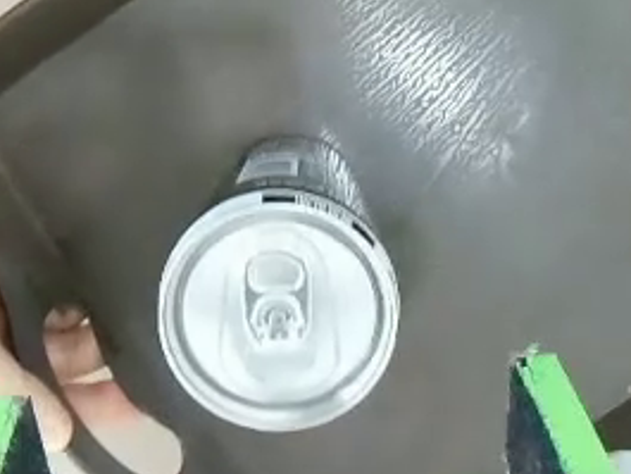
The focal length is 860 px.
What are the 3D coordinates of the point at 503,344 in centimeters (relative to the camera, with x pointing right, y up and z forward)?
(7.9, -4.6, 35.8)

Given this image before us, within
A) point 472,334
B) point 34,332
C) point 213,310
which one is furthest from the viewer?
point 472,334

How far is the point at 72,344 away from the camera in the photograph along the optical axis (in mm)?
328

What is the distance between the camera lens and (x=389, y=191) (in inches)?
13.45

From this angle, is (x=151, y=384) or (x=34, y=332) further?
(x=151, y=384)

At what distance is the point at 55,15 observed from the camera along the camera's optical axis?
0.307 m

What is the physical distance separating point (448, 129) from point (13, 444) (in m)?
0.244

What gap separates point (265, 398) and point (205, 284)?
0.031 meters

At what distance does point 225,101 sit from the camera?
0.335 metres

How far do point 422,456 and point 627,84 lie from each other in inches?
7.09

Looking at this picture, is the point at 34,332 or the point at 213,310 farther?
the point at 34,332

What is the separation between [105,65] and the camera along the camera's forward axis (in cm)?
33.4

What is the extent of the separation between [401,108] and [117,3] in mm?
120

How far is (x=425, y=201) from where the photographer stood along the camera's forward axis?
0.343 metres

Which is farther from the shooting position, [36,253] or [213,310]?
[36,253]

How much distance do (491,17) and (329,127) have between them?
0.077 metres

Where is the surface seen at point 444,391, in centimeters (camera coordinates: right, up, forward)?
(5.5, -6.7, 36.2)

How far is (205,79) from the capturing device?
0.334 m

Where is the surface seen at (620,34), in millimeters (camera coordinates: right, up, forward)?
(124, 80, 328)

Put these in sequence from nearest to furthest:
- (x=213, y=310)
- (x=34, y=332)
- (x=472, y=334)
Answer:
1. (x=213, y=310)
2. (x=34, y=332)
3. (x=472, y=334)

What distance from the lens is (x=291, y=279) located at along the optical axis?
201 millimetres

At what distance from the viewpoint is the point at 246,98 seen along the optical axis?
1.099ft

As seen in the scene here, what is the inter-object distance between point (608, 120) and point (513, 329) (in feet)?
0.313
